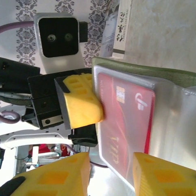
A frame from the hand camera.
* **the red credit card at (124, 123) lateral displacement:** Right 1.0 centimeters
* **the red credit card at (124, 123) camera distance:** 11.6 centimeters
